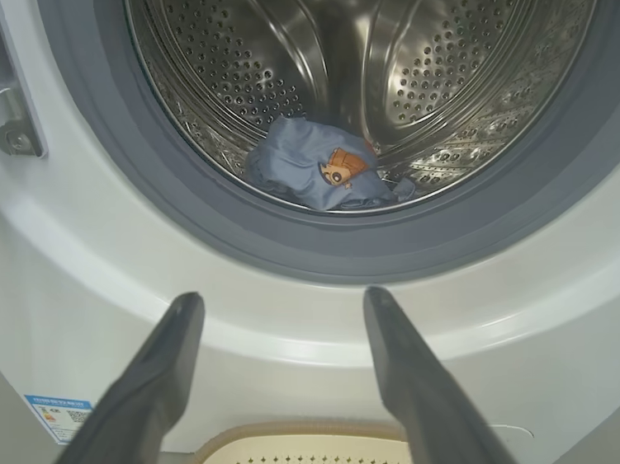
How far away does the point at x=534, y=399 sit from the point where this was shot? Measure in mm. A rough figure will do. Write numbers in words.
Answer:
three hundred sixty-two millimetres
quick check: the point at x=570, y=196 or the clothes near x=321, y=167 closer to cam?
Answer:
the point at x=570, y=196
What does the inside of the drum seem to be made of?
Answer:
Shiny metal, probably stainless steel
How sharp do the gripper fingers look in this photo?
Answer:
Blurry and out of focus
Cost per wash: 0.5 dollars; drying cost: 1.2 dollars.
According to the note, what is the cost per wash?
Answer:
The cost per wash is 0.5 dollars.
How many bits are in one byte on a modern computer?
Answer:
Eight bits
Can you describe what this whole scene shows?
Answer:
A front-loading washing machine stands open, with a crumpled blue cloth bearing a brown cartoon figure lying at the bottom of its drum. Two dark gripper fingers reach in from the lower edge of the view. Part of a cream-coloured, perforated container is visible below the machine.
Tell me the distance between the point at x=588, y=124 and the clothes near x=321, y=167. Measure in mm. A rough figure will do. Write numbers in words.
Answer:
one hundred seventy-eight millimetres
